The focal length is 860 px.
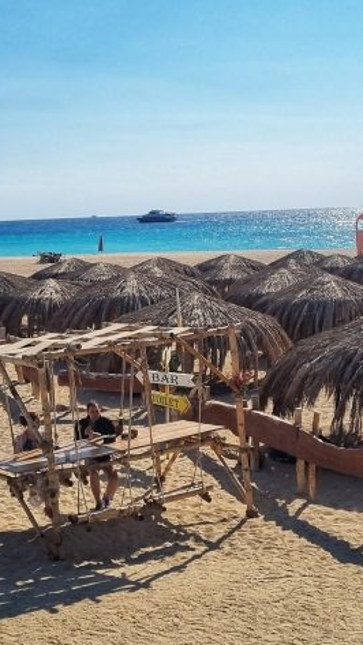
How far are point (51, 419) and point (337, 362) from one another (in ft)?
12.4

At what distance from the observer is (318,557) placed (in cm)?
746

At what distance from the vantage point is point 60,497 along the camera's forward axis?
9.30 meters

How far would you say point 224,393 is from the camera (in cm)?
1444

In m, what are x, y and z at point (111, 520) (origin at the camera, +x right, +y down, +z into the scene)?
(-0.69, 1.95, 8.43)

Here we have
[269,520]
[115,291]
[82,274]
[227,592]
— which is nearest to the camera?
[227,592]

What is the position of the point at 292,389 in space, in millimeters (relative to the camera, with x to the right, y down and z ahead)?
(1300, 790, 10115)

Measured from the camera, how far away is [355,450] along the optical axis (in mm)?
8261

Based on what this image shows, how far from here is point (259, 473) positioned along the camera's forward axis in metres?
10.2

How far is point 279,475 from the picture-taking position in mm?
10144

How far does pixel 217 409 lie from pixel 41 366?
293 cm

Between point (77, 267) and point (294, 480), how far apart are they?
705 inches

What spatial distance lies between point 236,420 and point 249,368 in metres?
4.58

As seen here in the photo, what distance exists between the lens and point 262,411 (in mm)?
10872

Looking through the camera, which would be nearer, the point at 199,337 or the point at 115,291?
the point at 199,337

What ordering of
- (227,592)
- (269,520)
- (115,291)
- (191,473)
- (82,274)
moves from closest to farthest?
(227,592) < (269,520) < (191,473) < (115,291) < (82,274)

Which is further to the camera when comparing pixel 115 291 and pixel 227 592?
pixel 115 291

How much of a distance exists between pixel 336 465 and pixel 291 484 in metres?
1.31

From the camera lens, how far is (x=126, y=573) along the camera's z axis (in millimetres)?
7189

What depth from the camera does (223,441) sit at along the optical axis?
8.85 meters

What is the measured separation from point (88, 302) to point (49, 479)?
9638 millimetres

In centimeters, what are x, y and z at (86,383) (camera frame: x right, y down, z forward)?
(-146, 96, 1323)

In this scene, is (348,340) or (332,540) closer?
(332,540)
